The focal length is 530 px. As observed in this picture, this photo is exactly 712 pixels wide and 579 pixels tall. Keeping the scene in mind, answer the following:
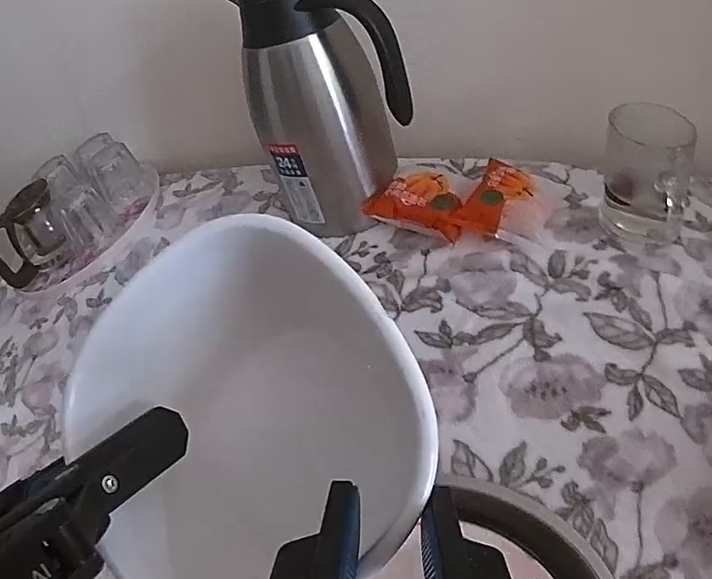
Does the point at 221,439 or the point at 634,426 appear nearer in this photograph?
the point at 221,439

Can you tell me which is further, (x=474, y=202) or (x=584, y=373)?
(x=474, y=202)

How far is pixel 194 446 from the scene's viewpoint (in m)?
0.17

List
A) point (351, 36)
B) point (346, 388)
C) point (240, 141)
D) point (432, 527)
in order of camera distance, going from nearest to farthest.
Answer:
point (432, 527) < point (346, 388) < point (351, 36) < point (240, 141)

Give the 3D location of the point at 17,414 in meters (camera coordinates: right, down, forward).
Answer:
(-0.388, 0.128, 0.494)

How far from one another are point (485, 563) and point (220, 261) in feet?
0.37

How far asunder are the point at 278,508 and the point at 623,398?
29.1 centimetres

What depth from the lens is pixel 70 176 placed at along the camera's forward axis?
25.91 inches

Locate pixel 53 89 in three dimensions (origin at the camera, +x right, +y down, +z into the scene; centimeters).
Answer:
(-49.0, -34.0, 70.8)

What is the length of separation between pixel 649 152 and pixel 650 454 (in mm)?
235

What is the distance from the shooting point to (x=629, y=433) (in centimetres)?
32.2

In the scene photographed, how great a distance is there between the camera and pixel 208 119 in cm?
68.8

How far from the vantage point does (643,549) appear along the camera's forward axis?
265 mm

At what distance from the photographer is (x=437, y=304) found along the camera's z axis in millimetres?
446

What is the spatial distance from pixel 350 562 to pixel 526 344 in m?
0.34

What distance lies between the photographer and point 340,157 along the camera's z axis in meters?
0.48

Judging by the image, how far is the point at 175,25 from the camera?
58.6 centimetres

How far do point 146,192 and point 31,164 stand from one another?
37.9 centimetres

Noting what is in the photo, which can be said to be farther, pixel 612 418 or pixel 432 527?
pixel 612 418

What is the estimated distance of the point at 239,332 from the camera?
0.17 metres

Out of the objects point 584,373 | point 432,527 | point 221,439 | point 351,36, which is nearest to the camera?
point 432,527

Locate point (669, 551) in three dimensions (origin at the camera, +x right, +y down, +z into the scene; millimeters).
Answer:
(200, 161, 258)
